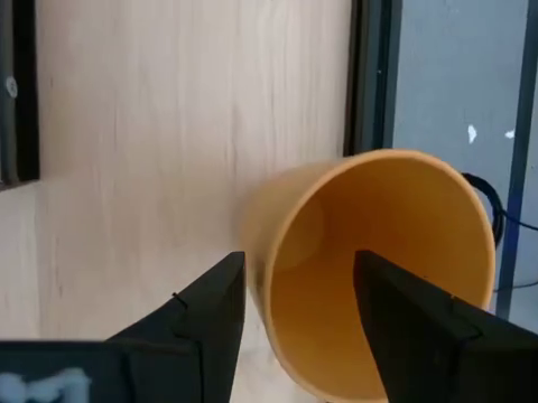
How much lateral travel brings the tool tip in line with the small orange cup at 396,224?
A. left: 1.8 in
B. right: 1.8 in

B.

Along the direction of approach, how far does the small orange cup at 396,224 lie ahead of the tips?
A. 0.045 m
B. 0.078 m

A.

